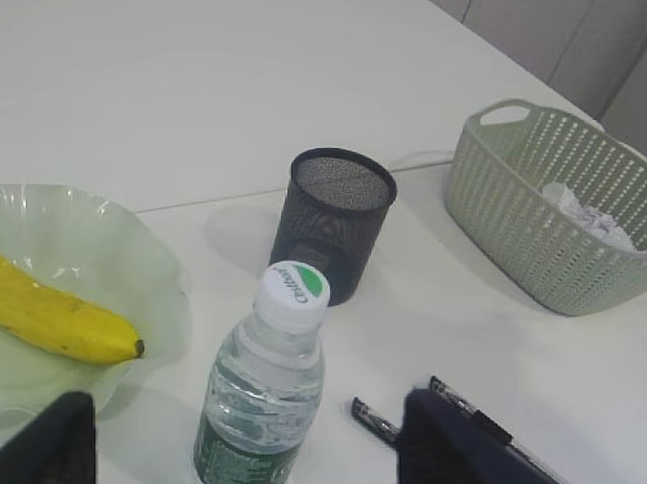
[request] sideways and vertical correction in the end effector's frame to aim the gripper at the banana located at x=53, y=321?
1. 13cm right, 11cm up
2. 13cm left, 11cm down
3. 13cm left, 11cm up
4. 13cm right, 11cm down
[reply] 2
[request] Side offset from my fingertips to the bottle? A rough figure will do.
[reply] 1cm right
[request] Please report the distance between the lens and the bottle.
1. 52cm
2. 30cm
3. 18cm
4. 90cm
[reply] 2
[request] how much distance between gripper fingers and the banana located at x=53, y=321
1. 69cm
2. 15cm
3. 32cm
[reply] 3
